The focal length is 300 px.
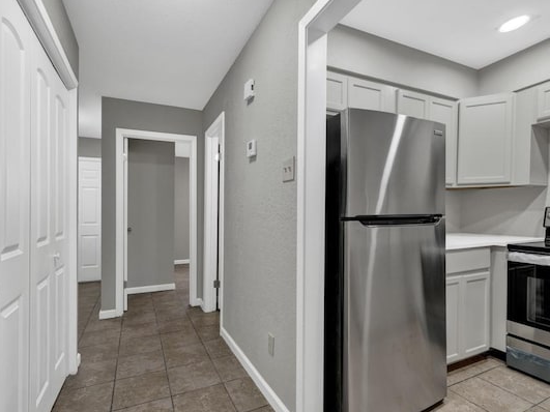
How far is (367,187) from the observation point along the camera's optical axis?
1.50m

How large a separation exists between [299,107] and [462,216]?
2.59 meters

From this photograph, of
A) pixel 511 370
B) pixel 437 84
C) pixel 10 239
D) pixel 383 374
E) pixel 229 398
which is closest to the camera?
pixel 10 239

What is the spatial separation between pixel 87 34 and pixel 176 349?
2539 millimetres

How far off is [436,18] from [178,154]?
5.18 m

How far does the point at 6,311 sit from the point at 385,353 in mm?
1674

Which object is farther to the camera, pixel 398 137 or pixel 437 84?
pixel 437 84

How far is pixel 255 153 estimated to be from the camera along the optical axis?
6.94 feet

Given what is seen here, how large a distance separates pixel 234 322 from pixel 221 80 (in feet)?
7.33

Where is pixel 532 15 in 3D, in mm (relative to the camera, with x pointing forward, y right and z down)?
(2248, 1856, -1375)

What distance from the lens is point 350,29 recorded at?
2.26 metres

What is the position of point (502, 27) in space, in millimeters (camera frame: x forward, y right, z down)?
(2368, 1732, -1358)

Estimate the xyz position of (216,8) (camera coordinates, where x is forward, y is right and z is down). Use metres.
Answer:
(1.94, -0.37, -1.25)

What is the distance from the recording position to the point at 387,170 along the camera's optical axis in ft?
5.09

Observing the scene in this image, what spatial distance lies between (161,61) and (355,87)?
5.40ft

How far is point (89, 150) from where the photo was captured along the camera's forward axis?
5.09 meters

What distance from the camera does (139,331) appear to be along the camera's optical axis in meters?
2.89

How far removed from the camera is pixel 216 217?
3488 mm

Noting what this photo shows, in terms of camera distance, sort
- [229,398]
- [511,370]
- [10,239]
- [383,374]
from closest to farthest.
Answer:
1. [10,239]
2. [383,374]
3. [229,398]
4. [511,370]

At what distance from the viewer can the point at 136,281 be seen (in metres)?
4.24

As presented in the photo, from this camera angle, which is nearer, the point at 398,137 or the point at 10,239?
the point at 10,239

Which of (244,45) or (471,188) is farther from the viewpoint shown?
(471,188)

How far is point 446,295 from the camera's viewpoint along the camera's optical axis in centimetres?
212
